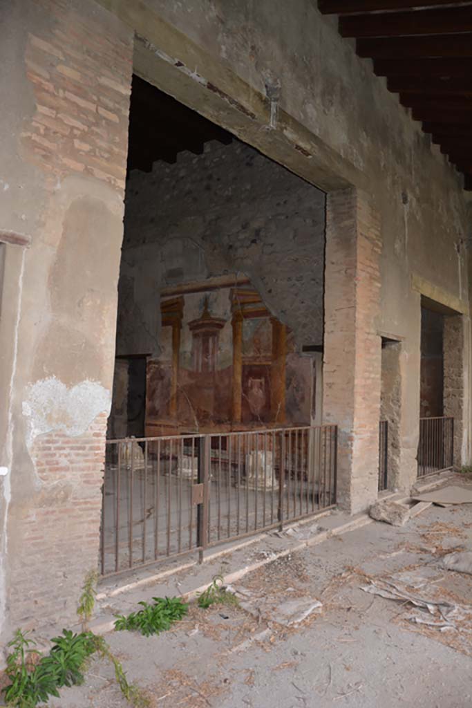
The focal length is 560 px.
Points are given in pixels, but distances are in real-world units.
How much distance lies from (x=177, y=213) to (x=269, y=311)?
333cm

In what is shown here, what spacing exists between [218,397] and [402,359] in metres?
3.73

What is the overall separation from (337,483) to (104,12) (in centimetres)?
576

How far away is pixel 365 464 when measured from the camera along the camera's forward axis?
24.6 feet

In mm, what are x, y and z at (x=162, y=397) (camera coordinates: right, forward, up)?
(-1558, 11836, -933)

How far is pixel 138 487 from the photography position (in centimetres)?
848

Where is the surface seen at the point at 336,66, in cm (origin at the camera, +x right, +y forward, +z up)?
(126, 702, 362)

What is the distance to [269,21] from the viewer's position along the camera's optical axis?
18.8 ft

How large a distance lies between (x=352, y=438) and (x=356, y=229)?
2.75 m

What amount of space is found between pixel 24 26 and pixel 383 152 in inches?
233

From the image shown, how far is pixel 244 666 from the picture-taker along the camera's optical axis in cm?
342

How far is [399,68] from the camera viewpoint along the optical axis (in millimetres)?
7891

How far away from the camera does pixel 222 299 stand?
10844mm

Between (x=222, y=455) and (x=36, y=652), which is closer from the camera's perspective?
(x=36, y=652)

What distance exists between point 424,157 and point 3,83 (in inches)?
318

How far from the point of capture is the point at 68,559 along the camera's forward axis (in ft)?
12.2

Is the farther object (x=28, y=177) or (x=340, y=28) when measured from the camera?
(x=340, y=28)

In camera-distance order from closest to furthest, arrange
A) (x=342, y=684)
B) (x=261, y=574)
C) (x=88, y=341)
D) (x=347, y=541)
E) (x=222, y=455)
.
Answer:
1. (x=342, y=684)
2. (x=88, y=341)
3. (x=261, y=574)
4. (x=347, y=541)
5. (x=222, y=455)

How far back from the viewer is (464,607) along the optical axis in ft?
14.4

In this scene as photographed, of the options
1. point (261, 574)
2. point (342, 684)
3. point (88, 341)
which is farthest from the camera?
point (261, 574)

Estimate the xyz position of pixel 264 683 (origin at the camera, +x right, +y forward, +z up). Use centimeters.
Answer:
(17, 325, -192)

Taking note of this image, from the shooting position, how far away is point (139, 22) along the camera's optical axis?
423 centimetres
